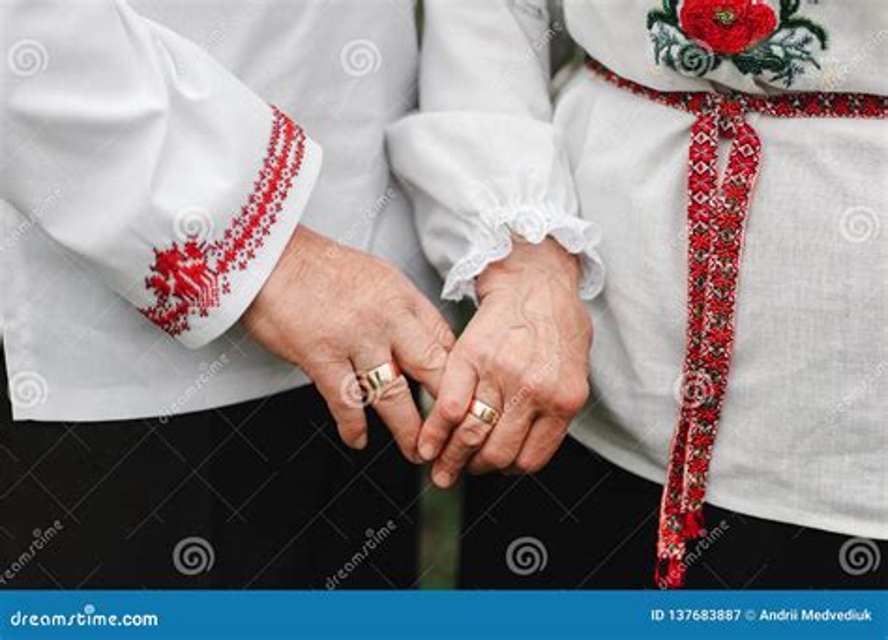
Camera-to-embroidered sleeve at (231, 247) range?
Answer: 120cm.
Checking: how far is the white ruffled cuff at (534, 234) from the embroidered sleeve at (231, 247)?
Answer: 20cm.
How far is the spot at pixel (516, 186) to the spot at pixel (338, 296)?
Answer: 14cm.
At what distance from the camera does the spot at pixel (596, 547) appear?
Answer: 139cm.
Quick one: depth of the white ruffled cuff at (534, 234)?
Answer: 126cm.
How much distance separates the camera from the spot at pixel (192, 4)?
Answer: 123cm.
Estimate, in the real 3D scene, the distance from the spot at pixel (192, 4) to the spot at pixel (596, 547).
Answer: 48cm.
depth from camera for the spot at pixel (338, 296)
Answer: 124cm.
